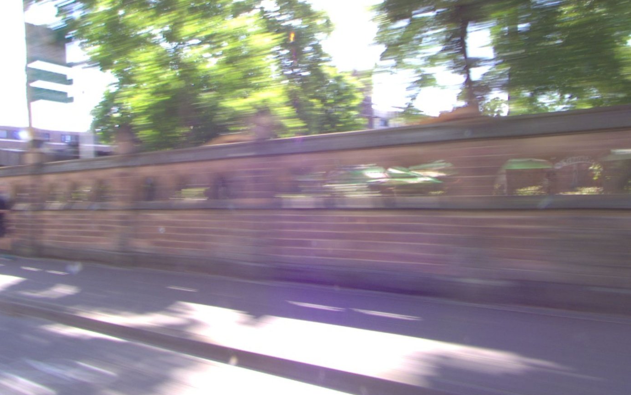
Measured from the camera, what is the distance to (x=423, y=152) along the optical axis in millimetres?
6147

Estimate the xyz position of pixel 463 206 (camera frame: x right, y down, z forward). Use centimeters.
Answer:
(187, 11, 577)

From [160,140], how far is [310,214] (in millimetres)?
6729

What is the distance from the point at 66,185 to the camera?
10360 millimetres

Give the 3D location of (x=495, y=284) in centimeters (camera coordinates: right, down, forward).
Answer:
(219, 102, 553)

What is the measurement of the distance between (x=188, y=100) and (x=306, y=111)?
58.6 feet

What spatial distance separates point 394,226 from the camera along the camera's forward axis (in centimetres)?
632

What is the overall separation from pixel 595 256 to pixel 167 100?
10.1 metres

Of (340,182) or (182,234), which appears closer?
(340,182)

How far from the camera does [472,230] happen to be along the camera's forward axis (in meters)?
5.73

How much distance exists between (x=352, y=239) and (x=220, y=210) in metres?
2.63

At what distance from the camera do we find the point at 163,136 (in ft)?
40.8

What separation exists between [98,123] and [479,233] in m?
25.2

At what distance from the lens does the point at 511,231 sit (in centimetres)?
559

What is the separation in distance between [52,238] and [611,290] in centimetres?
1112

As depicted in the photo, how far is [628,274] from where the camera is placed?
499cm

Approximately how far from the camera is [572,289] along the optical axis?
17.1ft

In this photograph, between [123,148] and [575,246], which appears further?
[123,148]

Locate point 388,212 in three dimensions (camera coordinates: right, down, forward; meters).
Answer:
(1.03, 0.20, 6.38)

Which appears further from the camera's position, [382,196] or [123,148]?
[123,148]

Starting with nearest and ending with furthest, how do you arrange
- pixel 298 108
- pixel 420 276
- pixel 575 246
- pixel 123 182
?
pixel 575 246
pixel 420 276
pixel 123 182
pixel 298 108

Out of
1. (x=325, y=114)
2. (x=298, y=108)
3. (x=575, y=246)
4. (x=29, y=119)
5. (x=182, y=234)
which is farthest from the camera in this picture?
(x=325, y=114)

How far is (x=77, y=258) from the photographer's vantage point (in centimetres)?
1005
